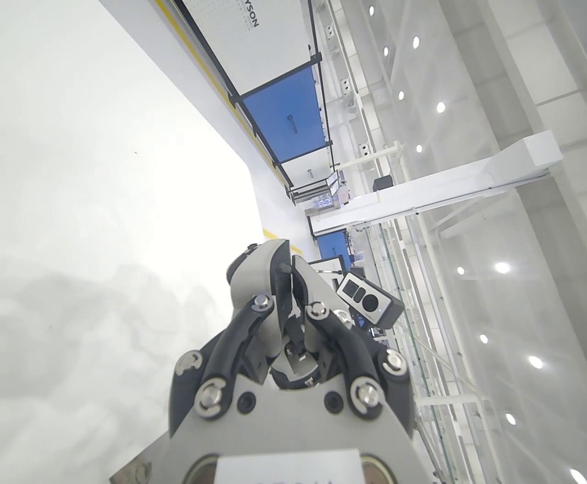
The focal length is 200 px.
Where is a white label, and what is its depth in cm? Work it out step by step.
Pixel: (331, 466)
Edge pixels: (217, 466), (361, 466)
Size in the image = 361 - 217 = 144 px
Physical size ≈ 3.5 cm
Depth = focal length × physical size / size in the image = 200 × 3.5 / 144 = 4.9 cm
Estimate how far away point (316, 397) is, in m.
0.06
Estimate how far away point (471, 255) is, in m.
3.37
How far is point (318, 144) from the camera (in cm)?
259.7
